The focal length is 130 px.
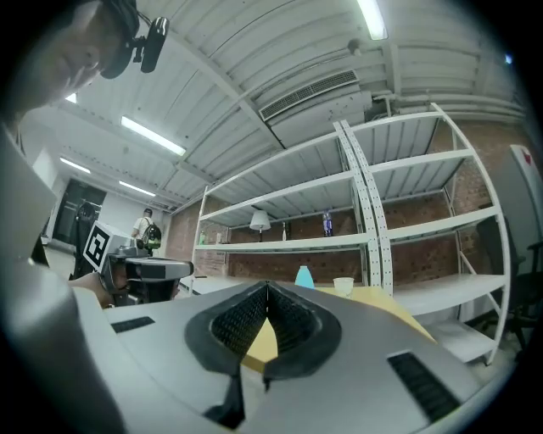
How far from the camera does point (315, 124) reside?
1395 mm

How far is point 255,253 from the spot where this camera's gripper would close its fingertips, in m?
1.77

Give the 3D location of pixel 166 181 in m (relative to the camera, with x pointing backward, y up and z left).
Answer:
(-3.199, 1.097, 3.040)

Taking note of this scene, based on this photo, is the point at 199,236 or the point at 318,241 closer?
the point at 318,241

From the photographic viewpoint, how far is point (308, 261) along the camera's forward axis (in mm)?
1347

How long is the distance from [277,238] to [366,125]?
1508 mm

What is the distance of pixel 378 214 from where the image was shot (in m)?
0.58

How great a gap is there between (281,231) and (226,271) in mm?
1114

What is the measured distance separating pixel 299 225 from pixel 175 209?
549.6 centimetres

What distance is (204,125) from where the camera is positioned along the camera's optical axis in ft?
5.62

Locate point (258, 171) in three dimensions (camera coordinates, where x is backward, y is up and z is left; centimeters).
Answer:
(-137.5, 51.8, 10.8)

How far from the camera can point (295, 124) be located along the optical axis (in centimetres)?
143.6

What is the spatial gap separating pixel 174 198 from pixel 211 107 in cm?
365.4

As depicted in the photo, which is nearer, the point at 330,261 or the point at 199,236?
the point at 330,261

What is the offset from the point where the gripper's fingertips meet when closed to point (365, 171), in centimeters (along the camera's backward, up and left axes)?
(-56.6, 34.8, -62.0)

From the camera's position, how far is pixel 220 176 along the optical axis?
312.0 centimetres

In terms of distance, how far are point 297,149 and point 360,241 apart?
0.89m

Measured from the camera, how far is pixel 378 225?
22.19 inches

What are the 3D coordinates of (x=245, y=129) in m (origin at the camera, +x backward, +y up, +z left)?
(-1.841, 1.458, 0.366)

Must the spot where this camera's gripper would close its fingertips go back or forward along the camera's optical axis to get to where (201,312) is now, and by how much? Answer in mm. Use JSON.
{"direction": "back", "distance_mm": 52}

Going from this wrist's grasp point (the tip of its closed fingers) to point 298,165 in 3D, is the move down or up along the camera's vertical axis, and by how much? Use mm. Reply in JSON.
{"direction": "up", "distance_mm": 607}

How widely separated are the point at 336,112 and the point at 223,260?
2755 mm

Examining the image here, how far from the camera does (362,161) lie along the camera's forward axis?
0.69 m

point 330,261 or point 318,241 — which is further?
point 330,261

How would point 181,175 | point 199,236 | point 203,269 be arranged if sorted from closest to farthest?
point 199,236 → point 203,269 → point 181,175

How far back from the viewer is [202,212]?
5.893 ft

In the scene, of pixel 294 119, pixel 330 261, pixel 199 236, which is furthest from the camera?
pixel 199 236
